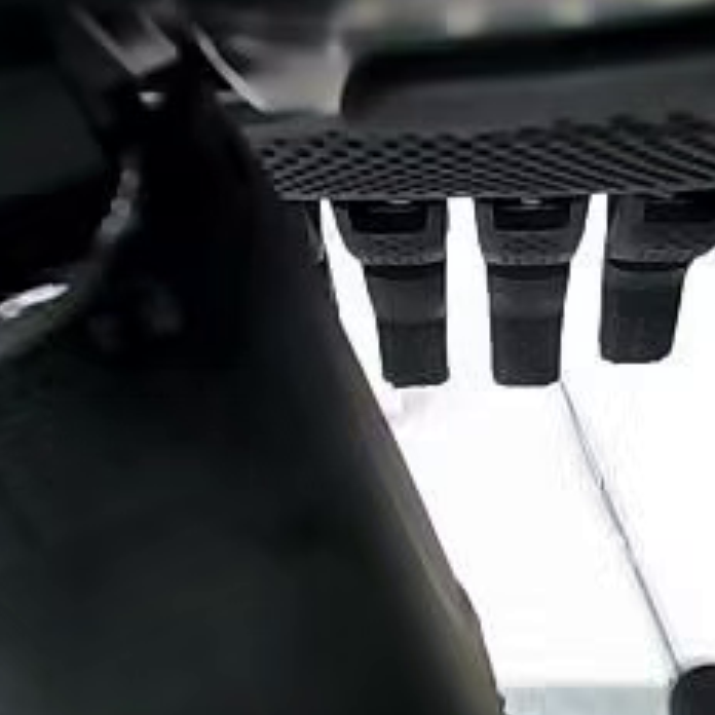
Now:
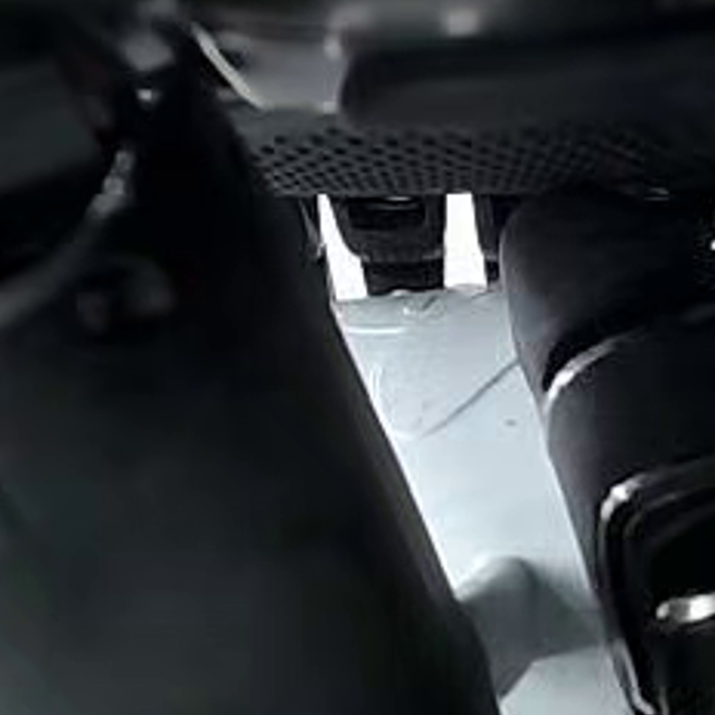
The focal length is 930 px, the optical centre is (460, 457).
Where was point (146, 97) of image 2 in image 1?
on the gripper
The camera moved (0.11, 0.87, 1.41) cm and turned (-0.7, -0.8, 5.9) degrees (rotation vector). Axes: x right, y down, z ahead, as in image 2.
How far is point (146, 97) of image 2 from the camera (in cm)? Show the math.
Match in image 1: it moves with the camera, so can't triangulate
Depth by eye ~ 5.0 cm
